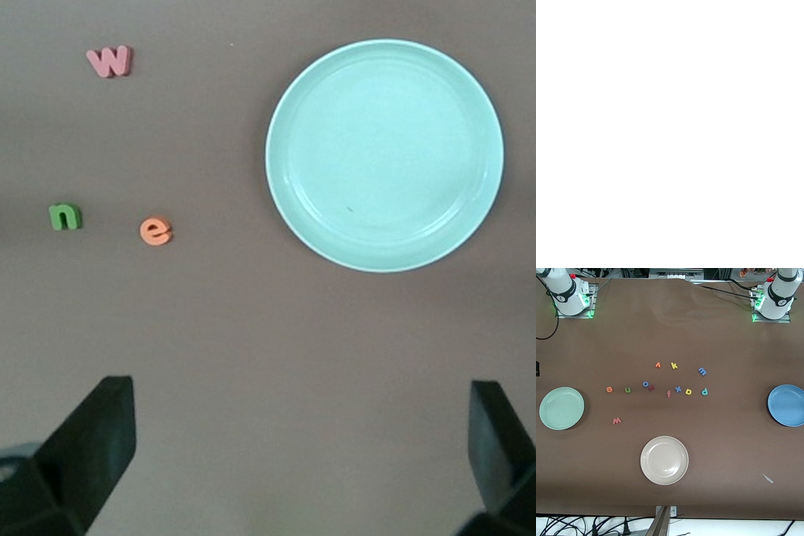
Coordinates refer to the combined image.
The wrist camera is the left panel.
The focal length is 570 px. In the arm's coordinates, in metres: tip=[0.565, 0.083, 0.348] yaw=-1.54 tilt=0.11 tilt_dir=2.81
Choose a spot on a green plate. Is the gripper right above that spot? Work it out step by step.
Green plate: pixel (384, 155)
Spot straight below the gripper: (343, 168)
Gap right in the picture ≈ 0.035 m
Gap up in the picture ≈ 0.012 m
Picture right, in the arm's axes = (cos(yaw), sin(yaw)) = (cos(-1.54), sin(-1.54)) = (0.031, -1.000)
Picture up, in the arm's axes = (-sin(yaw), cos(yaw)) = (1.000, 0.031)
Move = gap right × picture right + gap up × picture up = 0.035 × (0.031, -1.000) + 0.012 × (1.000, 0.031) = (0.013, -0.035) m
Goal = tip + move = (0.565, 0.083) + (0.013, -0.035) = (0.578, 0.048) m
Length of the move = √(0.013² + (-0.035)²) = 0.037 m
Lined up (within 0.02 m)? 0.037 ≥ 0.02, so no
